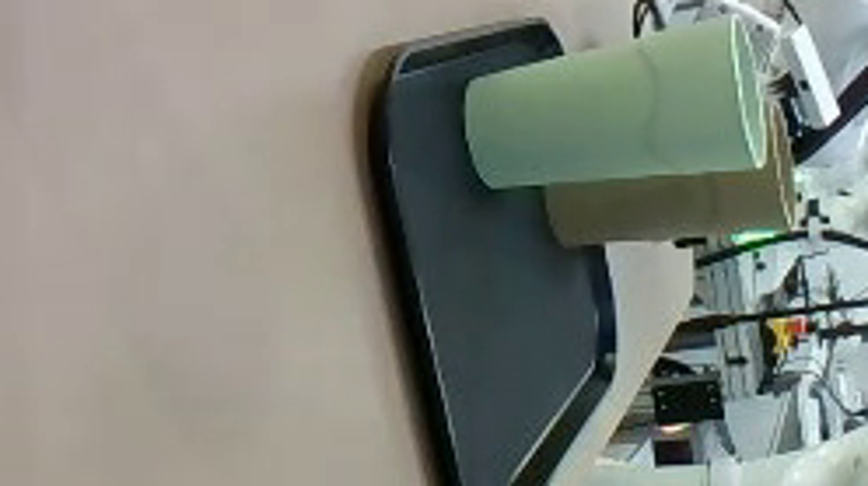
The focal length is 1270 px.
With the mint cup at pixel (670, 99) as the goal, is the required motion of the black tray at pixel (512, 309) to the left or to the right in the image? Format: JSON
Answer:
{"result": "right"}
Compared to the black tray at pixel (512, 309), which way vertically is the mint cup at pixel (670, 99) in the image, down or up? Format: JSON
Answer:
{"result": "up"}
In terms of width, is the mint cup at pixel (670, 99) larger than 20 centimetres? Format: JSON
Answer:
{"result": false}
